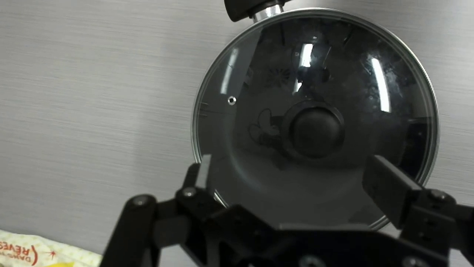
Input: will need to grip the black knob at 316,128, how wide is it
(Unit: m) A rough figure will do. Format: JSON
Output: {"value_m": 0.04}
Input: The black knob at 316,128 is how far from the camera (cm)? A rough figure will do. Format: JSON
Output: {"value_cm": 23}
